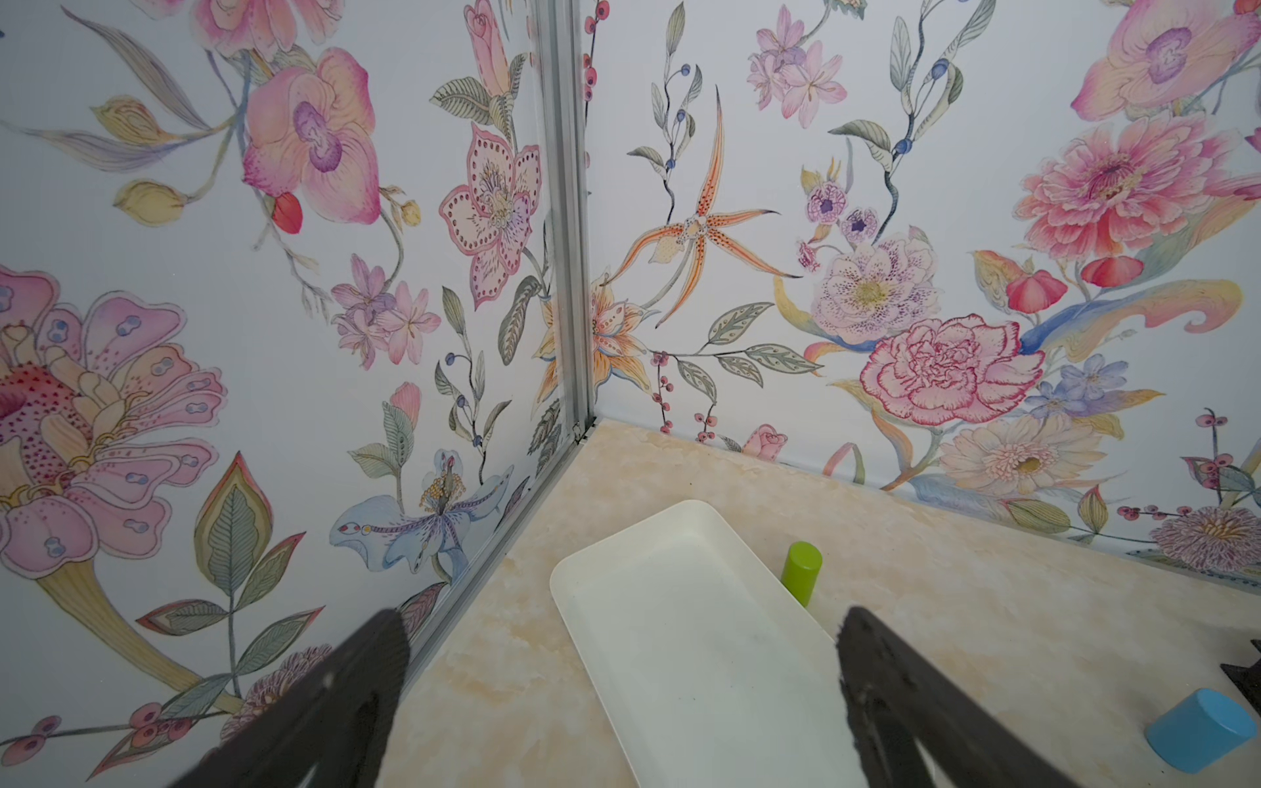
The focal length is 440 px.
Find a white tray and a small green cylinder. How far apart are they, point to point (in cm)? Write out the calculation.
White tray: at (707, 655), depth ≈ 39.1 cm
Small green cylinder: at (803, 562), depth ≈ 40.3 cm
Offset in the image plane ≈ 11.6 cm
Depth offset = 40.3 − 39.1 = 1.2 cm
Distance = √(offset in the image plane² + depth offset²) = √(11.6² + 1.2²) = 11.7 cm
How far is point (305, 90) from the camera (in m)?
0.263
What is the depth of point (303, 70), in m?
0.261
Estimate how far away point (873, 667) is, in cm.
8.3
